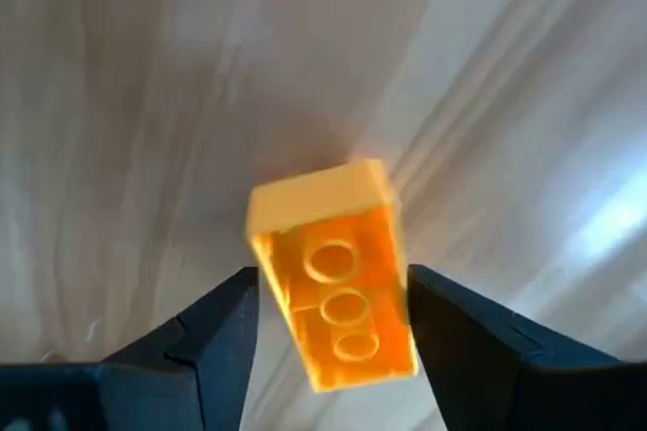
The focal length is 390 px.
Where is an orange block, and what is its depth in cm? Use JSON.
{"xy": [336, 292], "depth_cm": 9.7}
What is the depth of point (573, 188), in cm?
11.0
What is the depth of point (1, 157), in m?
0.099
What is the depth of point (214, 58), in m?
0.086
